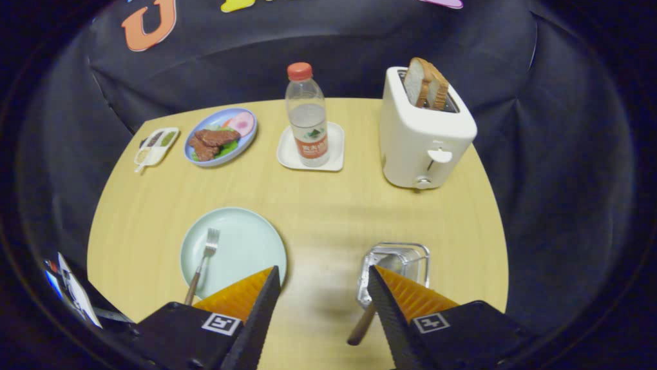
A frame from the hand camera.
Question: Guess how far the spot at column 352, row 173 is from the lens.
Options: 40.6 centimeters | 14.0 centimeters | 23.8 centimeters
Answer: 40.6 centimeters

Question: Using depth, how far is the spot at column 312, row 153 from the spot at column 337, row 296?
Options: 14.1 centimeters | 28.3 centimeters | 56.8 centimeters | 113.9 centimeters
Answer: 28.3 centimeters

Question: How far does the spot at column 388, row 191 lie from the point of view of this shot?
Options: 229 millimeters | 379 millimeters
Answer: 379 millimeters

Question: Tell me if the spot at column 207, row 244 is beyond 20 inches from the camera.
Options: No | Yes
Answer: No

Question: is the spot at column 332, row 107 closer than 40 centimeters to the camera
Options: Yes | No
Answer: No

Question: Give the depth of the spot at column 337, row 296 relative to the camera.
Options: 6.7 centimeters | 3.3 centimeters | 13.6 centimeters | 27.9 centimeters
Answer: 27.9 centimeters

